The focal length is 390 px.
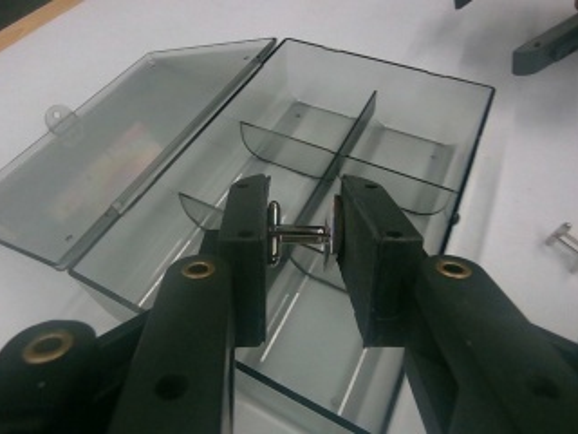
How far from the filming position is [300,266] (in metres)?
0.191

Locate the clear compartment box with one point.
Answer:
(475,136)

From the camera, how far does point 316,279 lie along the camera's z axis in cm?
18.8

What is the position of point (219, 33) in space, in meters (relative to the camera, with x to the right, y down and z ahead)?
(-0.059, -0.156, 0.332)

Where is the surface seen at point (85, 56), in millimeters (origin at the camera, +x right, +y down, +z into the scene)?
(-166, -131, 314)

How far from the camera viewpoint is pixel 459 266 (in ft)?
0.255

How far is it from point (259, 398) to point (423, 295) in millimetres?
107

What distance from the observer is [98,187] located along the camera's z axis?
0.228 meters

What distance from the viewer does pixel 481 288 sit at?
71 mm

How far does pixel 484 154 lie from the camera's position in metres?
0.239

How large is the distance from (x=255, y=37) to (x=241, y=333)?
11.78 inches

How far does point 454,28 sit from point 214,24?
204 millimetres

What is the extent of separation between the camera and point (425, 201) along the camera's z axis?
0.668ft

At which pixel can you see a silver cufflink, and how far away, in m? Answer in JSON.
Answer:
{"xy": [298, 234], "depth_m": 0.112}

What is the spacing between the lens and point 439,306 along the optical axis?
2.68 inches

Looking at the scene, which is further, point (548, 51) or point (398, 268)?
point (548, 51)

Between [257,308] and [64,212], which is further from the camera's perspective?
[64,212]

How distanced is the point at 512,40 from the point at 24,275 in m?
0.377

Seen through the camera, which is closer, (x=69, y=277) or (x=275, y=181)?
(x=69, y=277)
